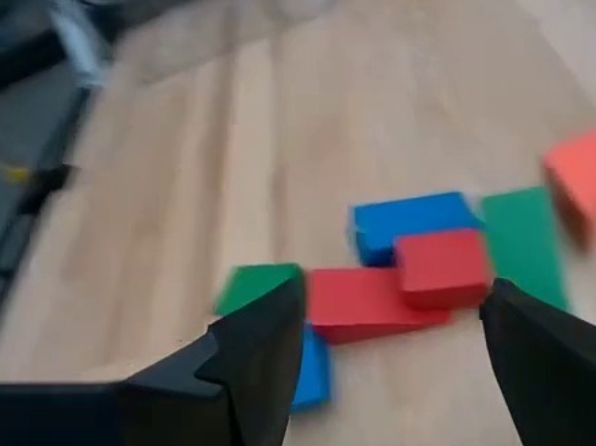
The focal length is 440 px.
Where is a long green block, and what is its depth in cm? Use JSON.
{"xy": [516, 210], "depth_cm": 19.2}
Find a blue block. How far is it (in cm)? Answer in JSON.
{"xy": [315, 374], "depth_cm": 18.7}
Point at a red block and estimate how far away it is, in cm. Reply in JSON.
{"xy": [357, 309], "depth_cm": 19.9}
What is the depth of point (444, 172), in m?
0.249
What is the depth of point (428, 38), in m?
0.324
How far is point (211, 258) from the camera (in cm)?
27.8
